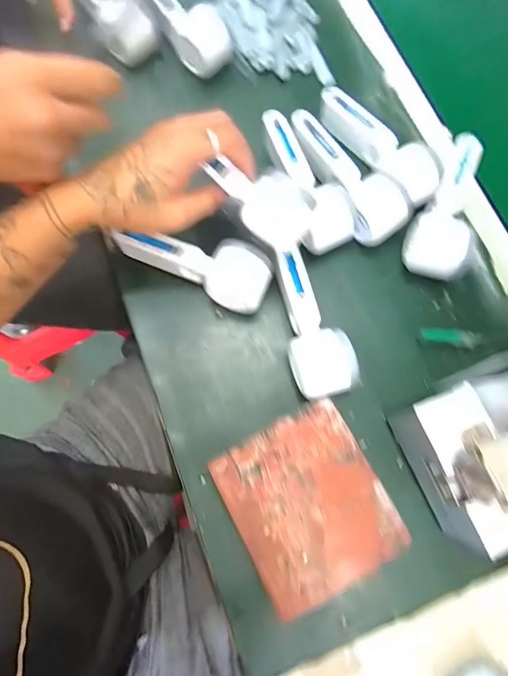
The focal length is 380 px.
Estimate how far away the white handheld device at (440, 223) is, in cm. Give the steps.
Edges: (467, 132), (427, 278)
Physical span ≈ 17.2 cm
Span in pixels = √((467 - 427)² + (278 - 132)²) = 151 px
Distance from the camera = focal length · physical span / span in pixels = 380 · 17.2 / 151 = 43.3 cm
